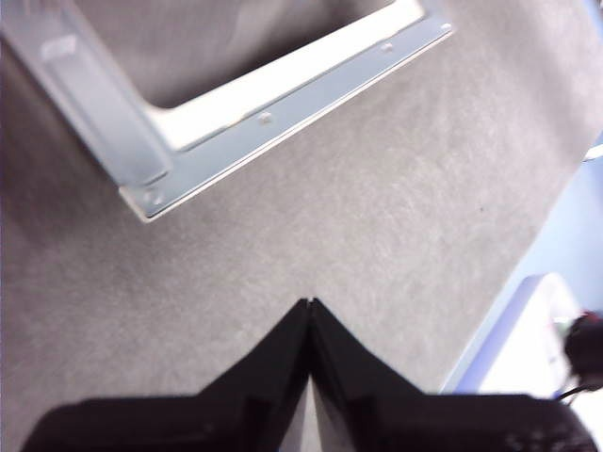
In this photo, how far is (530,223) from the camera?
17.19 inches

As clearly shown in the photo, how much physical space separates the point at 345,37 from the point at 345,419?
0.262m

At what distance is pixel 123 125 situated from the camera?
0.195 metres

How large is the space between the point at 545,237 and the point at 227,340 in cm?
36.6

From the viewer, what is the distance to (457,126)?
40.1 cm

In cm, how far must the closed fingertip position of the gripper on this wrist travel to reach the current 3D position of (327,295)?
16.8

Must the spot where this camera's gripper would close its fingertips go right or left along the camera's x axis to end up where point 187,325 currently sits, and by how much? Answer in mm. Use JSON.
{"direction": "left", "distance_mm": 67}

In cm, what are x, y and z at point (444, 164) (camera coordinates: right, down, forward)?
(12.1, -5.6, 38.1)

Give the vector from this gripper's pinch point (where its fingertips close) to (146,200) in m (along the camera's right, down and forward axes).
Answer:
(-0.074, -0.042, 0.070)

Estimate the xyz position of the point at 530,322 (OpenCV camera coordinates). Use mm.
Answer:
(212, 91, 410)

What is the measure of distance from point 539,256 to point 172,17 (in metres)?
0.400

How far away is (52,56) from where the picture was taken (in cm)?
18.7

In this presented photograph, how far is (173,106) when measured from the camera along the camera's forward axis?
0.256 meters

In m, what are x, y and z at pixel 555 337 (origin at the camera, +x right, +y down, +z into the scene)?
(0.242, 0.109, 0.421)

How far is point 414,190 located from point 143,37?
0.225 m

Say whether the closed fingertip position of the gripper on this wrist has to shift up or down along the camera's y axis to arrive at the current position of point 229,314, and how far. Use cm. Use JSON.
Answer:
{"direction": "down", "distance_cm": 2.1}

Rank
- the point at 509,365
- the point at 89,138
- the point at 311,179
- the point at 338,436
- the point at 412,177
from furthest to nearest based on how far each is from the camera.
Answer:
the point at 509,365, the point at 412,177, the point at 311,179, the point at 89,138, the point at 338,436

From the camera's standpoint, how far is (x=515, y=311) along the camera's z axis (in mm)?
409

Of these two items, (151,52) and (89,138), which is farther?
(151,52)

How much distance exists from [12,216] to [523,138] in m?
0.456

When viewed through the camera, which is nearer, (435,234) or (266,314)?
(266,314)

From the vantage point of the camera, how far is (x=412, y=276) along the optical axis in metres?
0.335

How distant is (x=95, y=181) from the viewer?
22.6 cm

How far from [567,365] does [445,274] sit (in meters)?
0.179

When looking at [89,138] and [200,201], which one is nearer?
[89,138]

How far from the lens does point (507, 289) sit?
0.400 m

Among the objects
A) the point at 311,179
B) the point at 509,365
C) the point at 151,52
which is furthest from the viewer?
the point at 509,365
